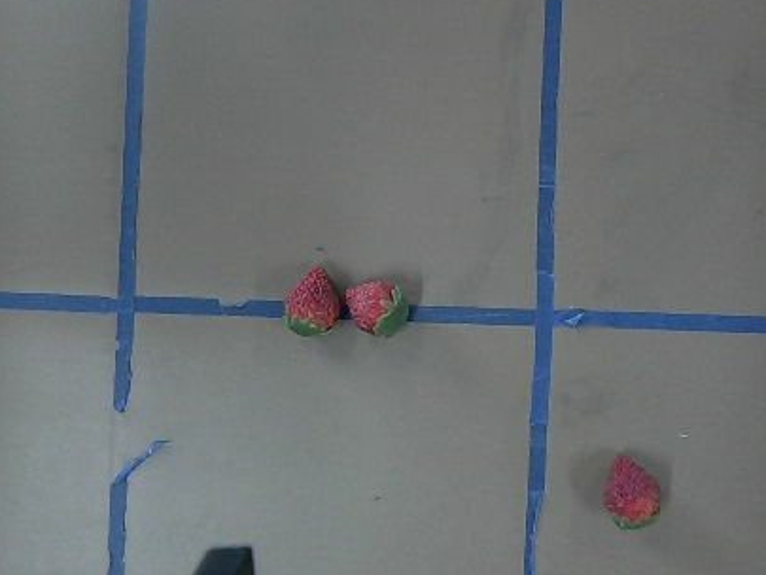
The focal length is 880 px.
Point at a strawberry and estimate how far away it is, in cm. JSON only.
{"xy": [630, 494], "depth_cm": 48.3}
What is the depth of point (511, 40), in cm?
50.8
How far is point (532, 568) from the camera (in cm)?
51.0
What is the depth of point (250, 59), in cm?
50.9
